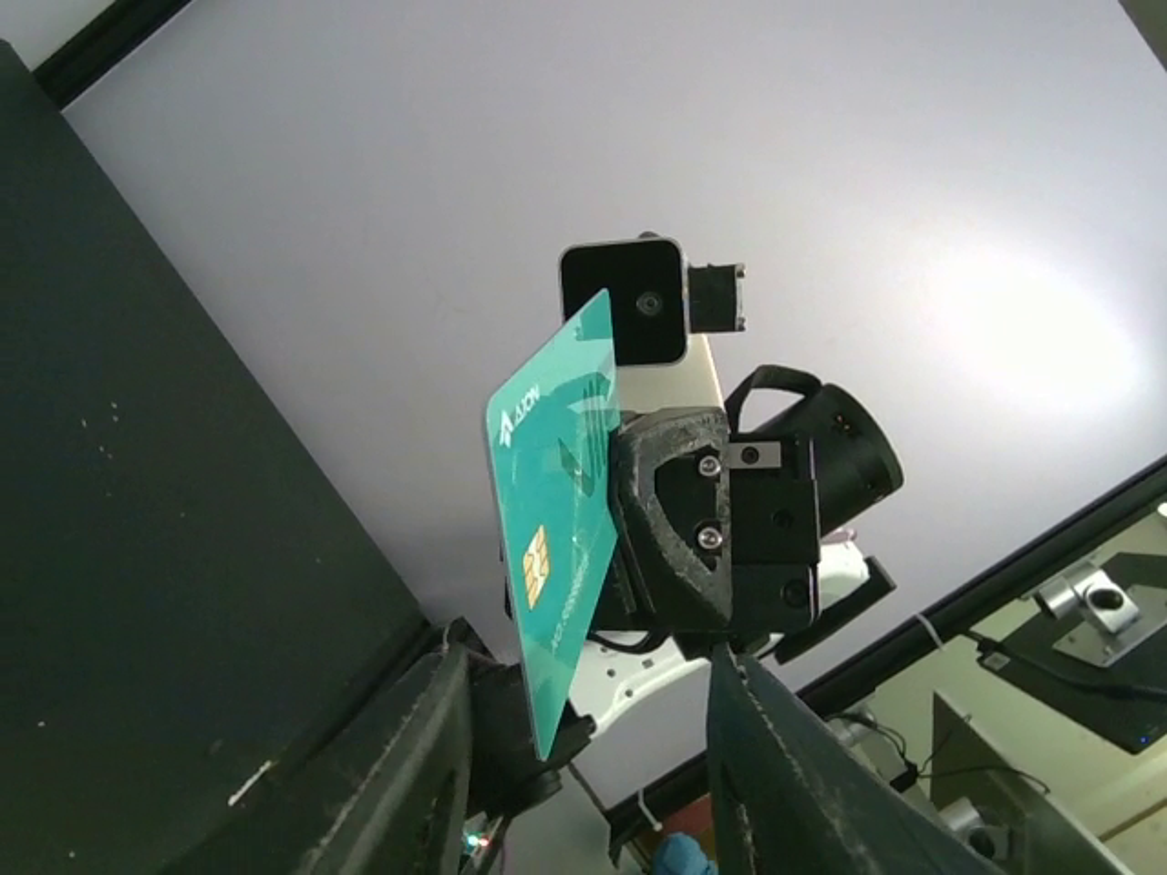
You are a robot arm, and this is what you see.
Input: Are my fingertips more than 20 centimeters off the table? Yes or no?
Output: yes
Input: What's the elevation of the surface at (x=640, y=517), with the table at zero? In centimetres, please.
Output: 29.7
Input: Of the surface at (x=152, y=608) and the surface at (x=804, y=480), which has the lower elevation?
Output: surface at (x=152, y=608)
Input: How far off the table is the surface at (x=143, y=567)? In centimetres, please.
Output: 0.0
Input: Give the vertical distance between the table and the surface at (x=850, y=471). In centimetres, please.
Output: 36.2
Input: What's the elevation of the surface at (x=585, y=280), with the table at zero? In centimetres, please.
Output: 31.8
